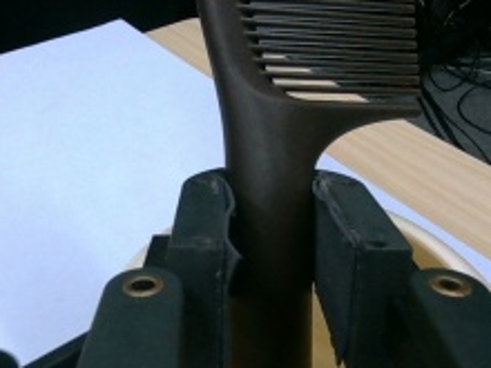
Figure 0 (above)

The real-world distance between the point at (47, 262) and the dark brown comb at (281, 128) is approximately 19.2 centimeters.
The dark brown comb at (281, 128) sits 8.5 centimeters from the camera.
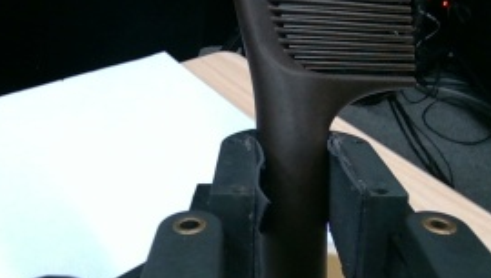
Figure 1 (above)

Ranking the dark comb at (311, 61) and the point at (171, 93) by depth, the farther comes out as the point at (171, 93).
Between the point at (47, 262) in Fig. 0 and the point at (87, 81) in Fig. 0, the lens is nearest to the point at (47, 262) in Fig. 0.
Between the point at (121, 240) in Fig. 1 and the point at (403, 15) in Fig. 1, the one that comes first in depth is the point at (403, 15) in Fig. 1.
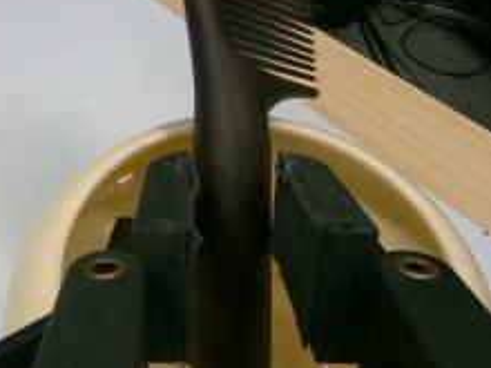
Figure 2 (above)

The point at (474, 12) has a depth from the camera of 156.4 centimeters.
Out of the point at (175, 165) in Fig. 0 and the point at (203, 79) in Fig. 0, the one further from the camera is the point at (203, 79) in Fig. 0.
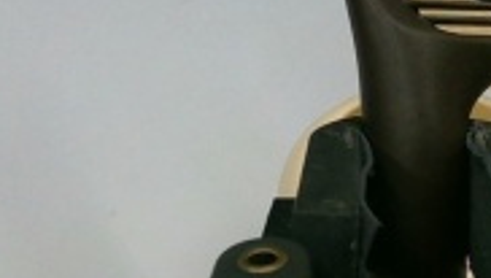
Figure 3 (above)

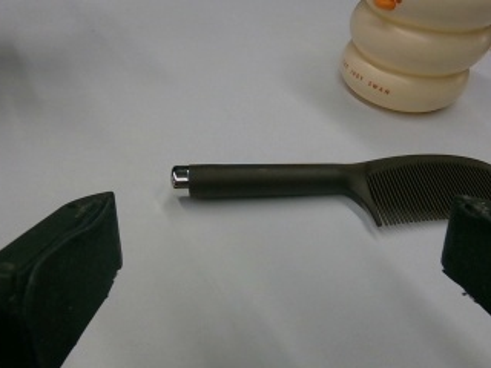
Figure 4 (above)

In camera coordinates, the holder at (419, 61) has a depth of 22.6 centimeters.
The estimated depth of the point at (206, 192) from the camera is 18.8 centimeters.
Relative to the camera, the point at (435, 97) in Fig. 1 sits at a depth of 163.3 centimeters.
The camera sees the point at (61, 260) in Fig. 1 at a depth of 25.0 centimeters.
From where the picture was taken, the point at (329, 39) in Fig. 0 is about 8.8 centimeters away.
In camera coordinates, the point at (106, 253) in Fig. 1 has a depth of 25.5 centimeters.
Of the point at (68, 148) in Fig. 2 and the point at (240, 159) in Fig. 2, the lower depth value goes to the point at (240, 159) in Fig. 2.
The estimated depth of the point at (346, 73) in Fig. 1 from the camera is 8.5 centimeters.
